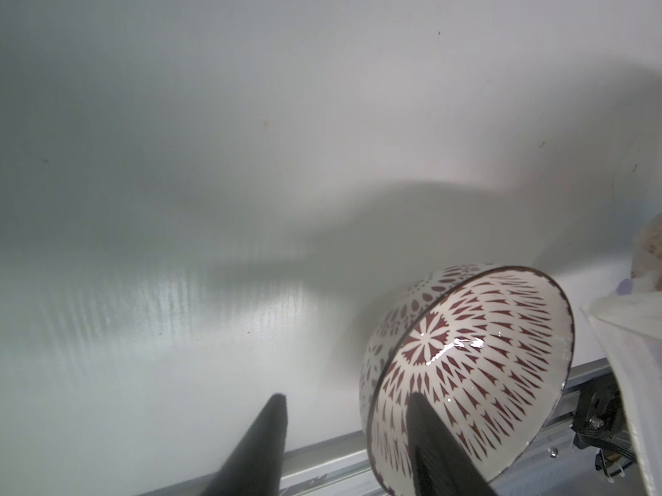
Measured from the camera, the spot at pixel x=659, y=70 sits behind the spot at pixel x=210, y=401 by 3.6 cm.
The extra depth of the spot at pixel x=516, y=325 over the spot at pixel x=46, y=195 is 4.3 cm.
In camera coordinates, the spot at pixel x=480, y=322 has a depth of 16.0 cm.
